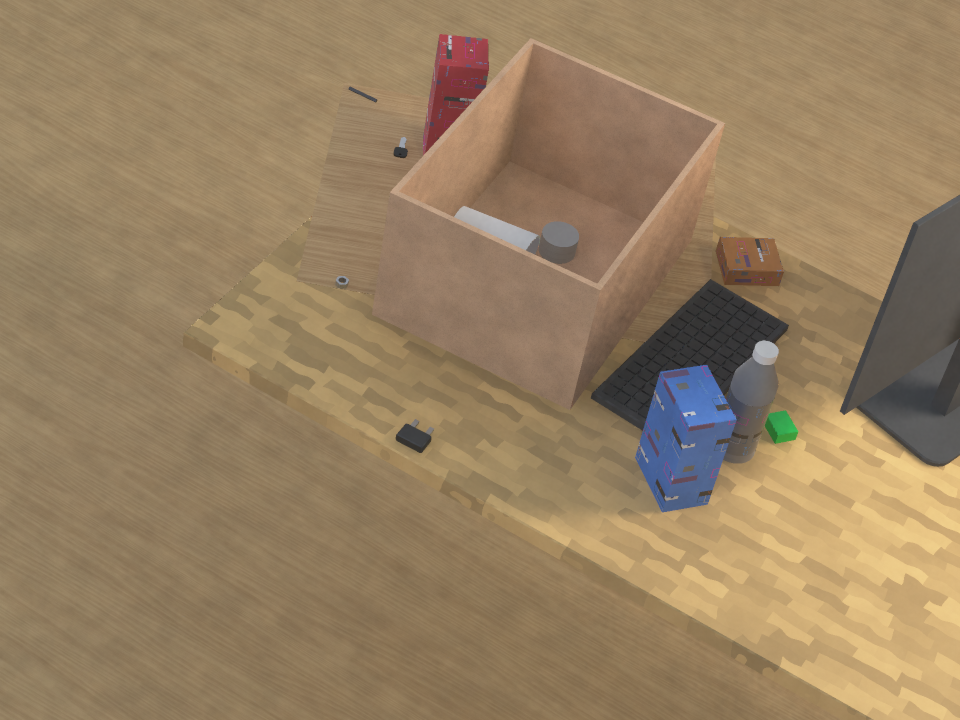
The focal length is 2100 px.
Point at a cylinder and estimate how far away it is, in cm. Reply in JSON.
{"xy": [558, 242], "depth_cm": 292.2}
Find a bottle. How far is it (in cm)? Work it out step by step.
Location: (751, 401)
Endpoints: (727, 394), (770, 408)
Span in pixels = √((770 - 727)² + (408 - 394)²) = 45 px
Actual span ≈ 5.6 cm
Distance from the camera = focal length · actual span / span in pixels = 2100 · 5.6 / 45 = 261.3 cm
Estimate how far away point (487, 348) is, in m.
2.75
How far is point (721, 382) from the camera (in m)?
2.80
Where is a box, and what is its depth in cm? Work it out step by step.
Location: (749, 261)
Endpoints: (718, 261), (780, 261)
Span in pixels = 780 - 718 = 62 px
Actual span ≈ 8.8 cm
Distance from the camera = focal length · actual span / span in pixels = 2100 · 8.8 / 62 = 298.1 cm
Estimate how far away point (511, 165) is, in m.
3.07
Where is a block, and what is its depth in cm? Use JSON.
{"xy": [781, 427], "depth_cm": 275.9}
